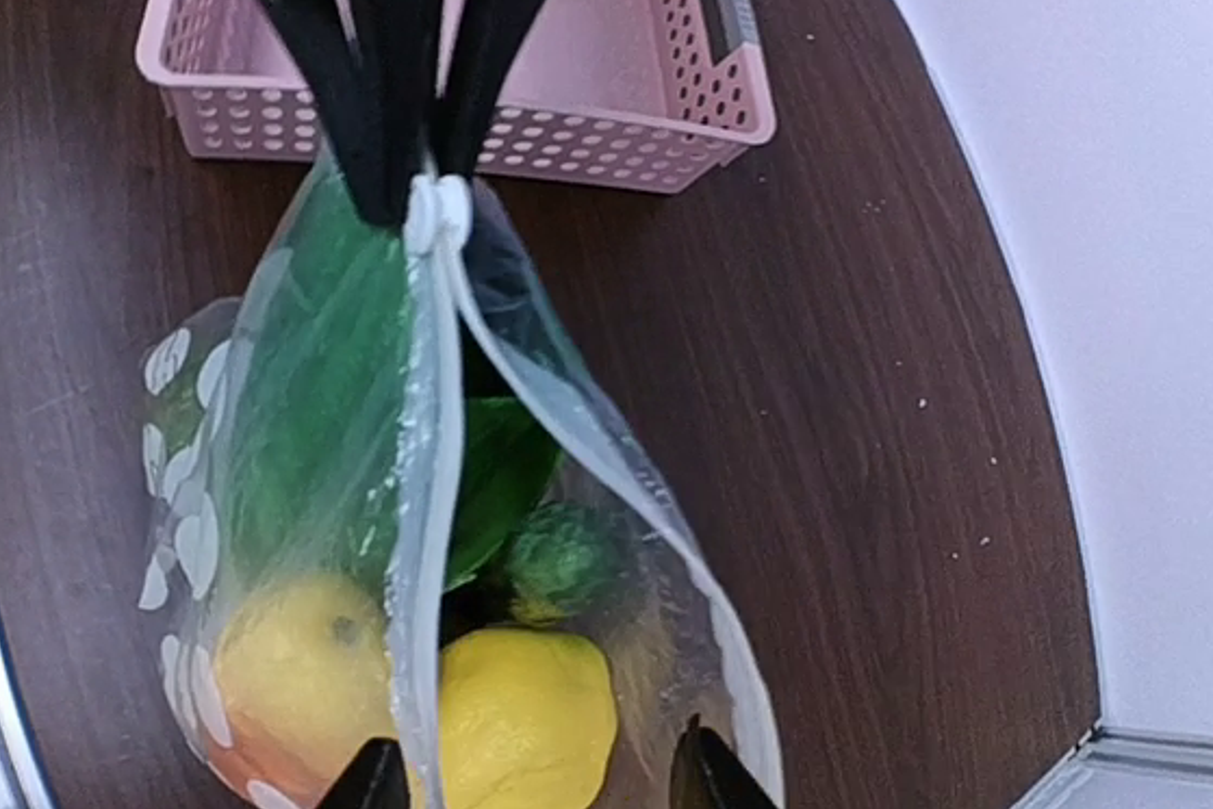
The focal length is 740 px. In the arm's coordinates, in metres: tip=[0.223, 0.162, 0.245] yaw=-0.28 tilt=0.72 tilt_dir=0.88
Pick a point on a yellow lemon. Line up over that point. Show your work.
Yellow lemon: pixel (528, 710)
Spot straight below the gripper: (366, 620)
Error right in the picture ~ 0.026 m
Error up in the picture ~ -0.011 m
Picture right, in the arm's axes = (cos(yaw), sin(yaw)) = (cos(-0.28), sin(-0.28)) = (0.961, -0.276)
Picture up, in the arm's axes = (-sin(yaw), cos(yaw)) = (0.276, 0.961)
Move = error right * picture right + error up * picture up = 0.026 * (0.961, -0.276) + (-0.011) * (0.276, 0.961) = (0.022, -0.018) m
New position = tip + move = (0.223, 0.162) + (0.022, -0.018) = (0.245, 0.144) m
Distance to move = sqrt(0.022**2 + (-0.018)**2) = 0.028 m
Lined up before moving (within 0.02 m)? 0.028 >= 0.02, so no
